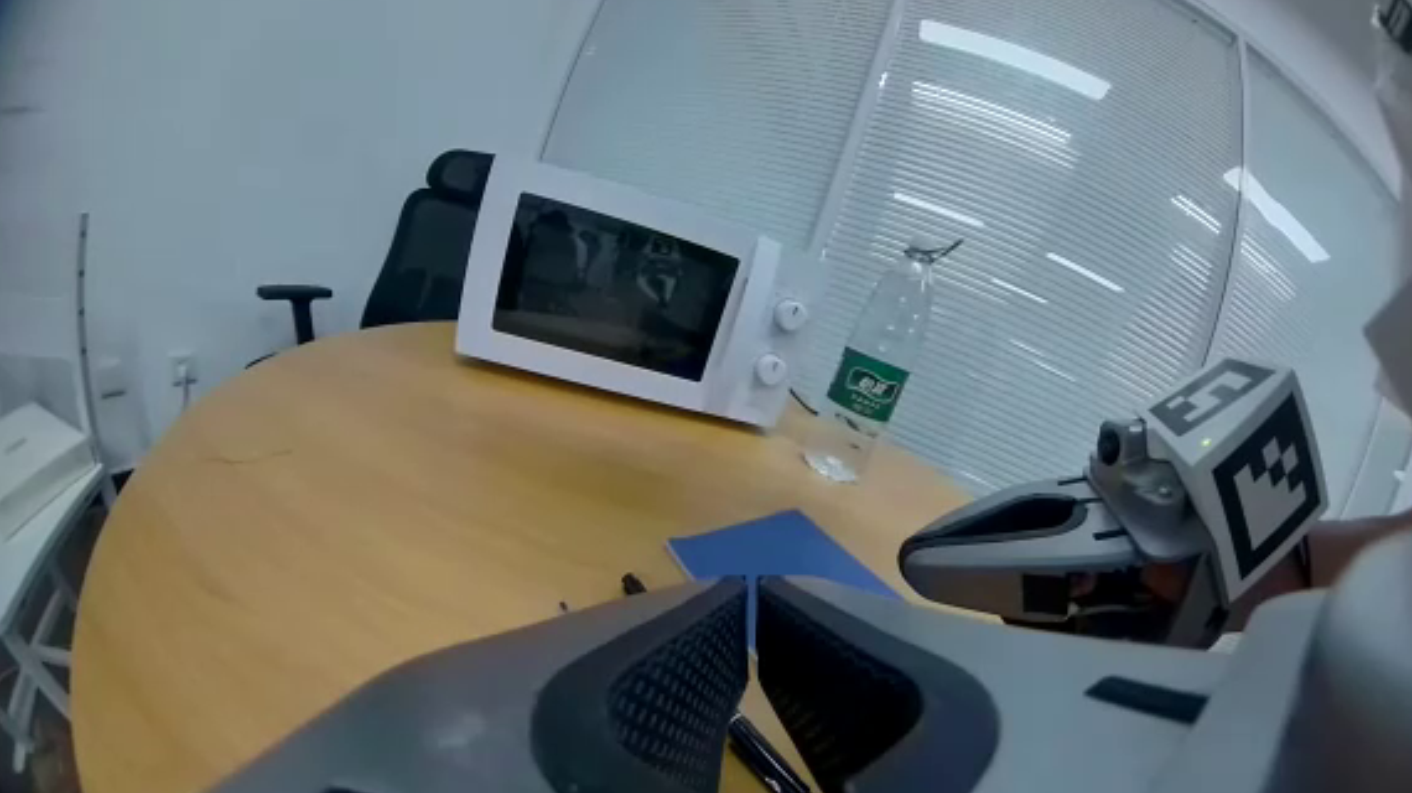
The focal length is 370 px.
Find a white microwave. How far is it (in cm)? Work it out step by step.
Pixel: (600, 283)
Endpoints: (615, 390), (662, 200)
Span in the image = sqrt((662 - 615)**2 + (390 - 200)**2) = 196 px
Real span ~ 23.4 cm
Depth = focal length * real span / span in the image = 370 * 23.4 / 196 = 44.2 cm
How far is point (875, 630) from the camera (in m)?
0.071
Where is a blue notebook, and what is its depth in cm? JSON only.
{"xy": [781, 543], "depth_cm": 29.8}
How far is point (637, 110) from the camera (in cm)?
101.2
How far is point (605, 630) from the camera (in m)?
0.072
